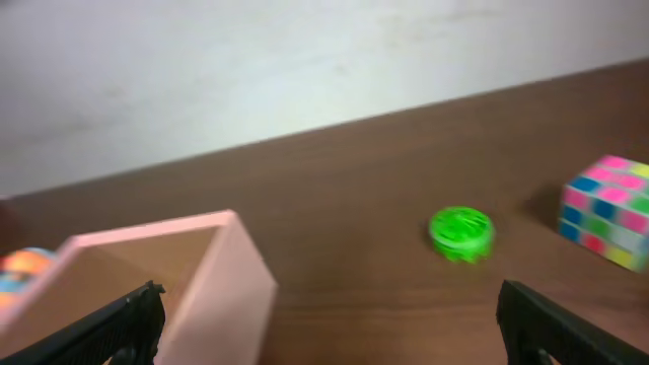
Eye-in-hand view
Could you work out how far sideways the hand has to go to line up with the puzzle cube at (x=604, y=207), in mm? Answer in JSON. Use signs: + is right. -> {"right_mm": 210}
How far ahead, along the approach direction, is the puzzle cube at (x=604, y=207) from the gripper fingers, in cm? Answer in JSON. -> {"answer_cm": 14.2}
